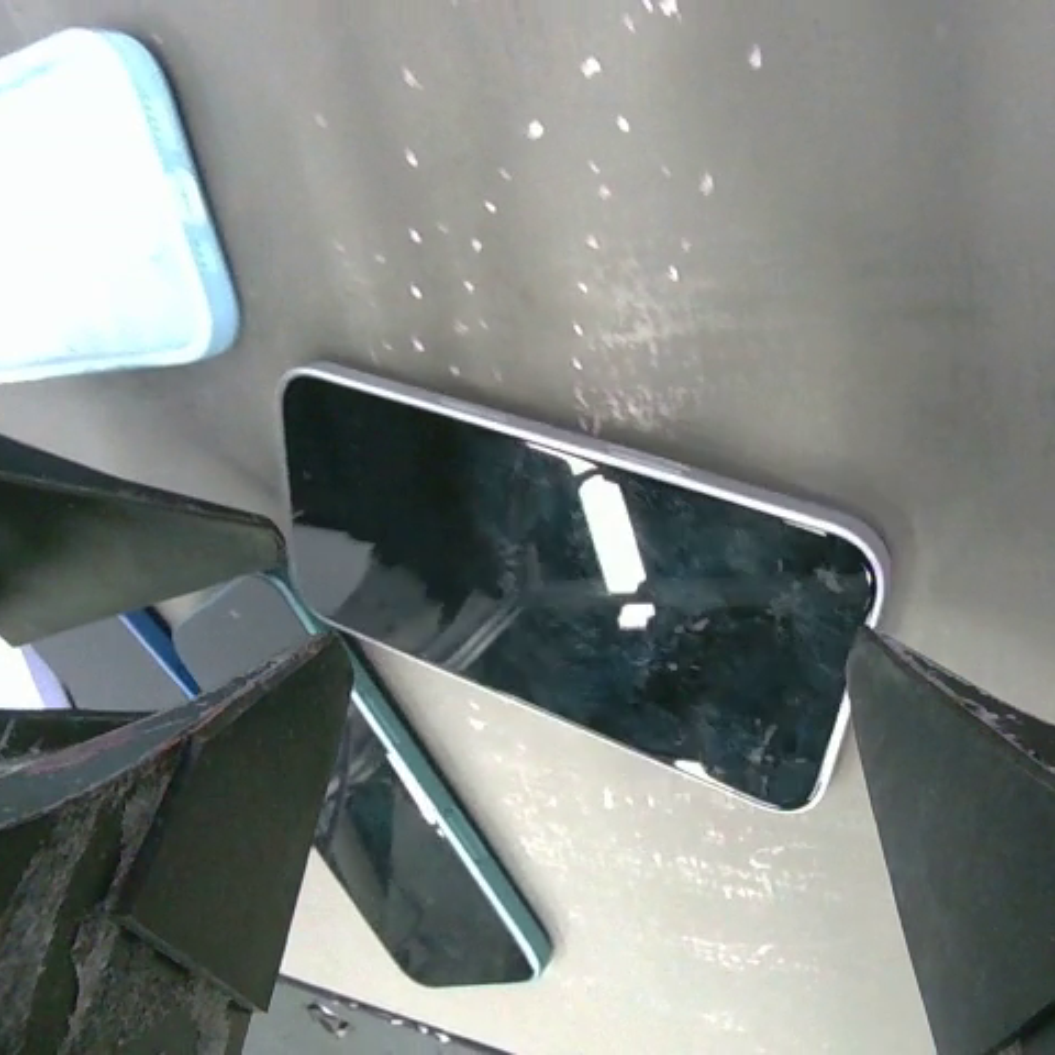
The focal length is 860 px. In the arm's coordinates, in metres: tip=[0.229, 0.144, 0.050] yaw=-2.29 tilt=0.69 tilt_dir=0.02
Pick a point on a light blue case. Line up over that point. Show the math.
Light blue case: pixel (71, 258)
Where the gripper would land: (678, 582)
Error right in the picture ≈ -0.191 m
Error up in the picture ≈ 0.056 m
Picture right, in the arm's axes = (cos(yaw), sin(yaw)) = (cos(-2.29), sin(-2.29)) = (-0.659, -0.752)
Picture up, in the arm's axes = (-sin(yaw), cos(yaw)) = (0.752, -0.659)
Move = error right * picture right + error up * picture up = -0.191 * (-0.659, -0.752) + 0.056 * (0.752, -0.659) = (0.168, 0.107) m
Target = tip + move = (0.229, 0.144) + (0.168, 0.107) = (0.397, 0.251) m
Distance to move = sqrt(0.168^2 + 0.107^2) = 0.199 m
Lined up to begin with (within 0.02 m)? 0.199 >= 0.02, so no
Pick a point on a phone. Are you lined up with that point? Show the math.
Phone: pixel (675, 609)
Where the gripper would land: (678, 582)
Error right in the picture ≈ 0.000 m
Error up in the picture ≈ -0.006 m
Picture right, in the arm's axes = (cos(yaw), sin(yaw)) = (cos(-2.29), sin(-2.29)) = (-0.659, -0.752)
Picture up, in the arm's axes = (-sin(yaw), cos(yaw)) = (0.752, -0.659)
Move = error right * picture right + error up * picture up = 0.000 * (-0.659, -0.752) + (-0.006) * (0.752, -0.659) = (-0.005, 0.004) m
Target = tip + move = (0.229, 0.144) + (-0.005, 0.004) = (0.224, 0.148) m
Distance to move = sqrt((-0.005)^2 + 0.004^2) = 0.006 m
Lined up (within 0.02 m)? 0.006 < 0.02, so yes
